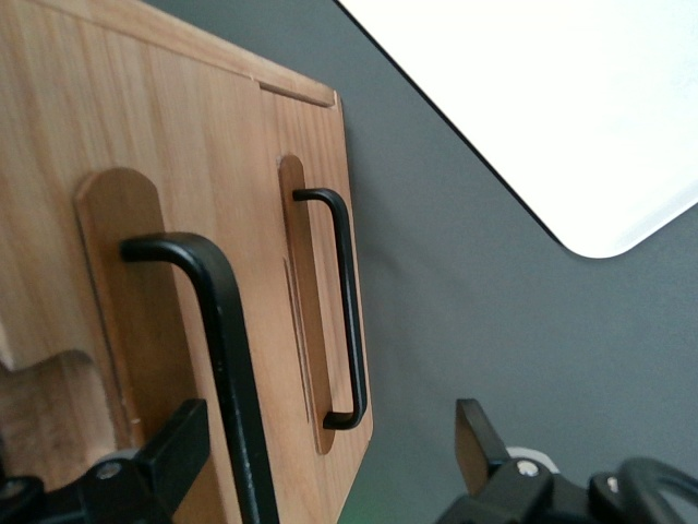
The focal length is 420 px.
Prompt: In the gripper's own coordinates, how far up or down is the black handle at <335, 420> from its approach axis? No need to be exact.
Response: Down by 3 in

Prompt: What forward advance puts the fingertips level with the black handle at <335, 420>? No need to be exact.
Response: 5 in

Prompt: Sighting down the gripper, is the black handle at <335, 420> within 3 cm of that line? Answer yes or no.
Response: No

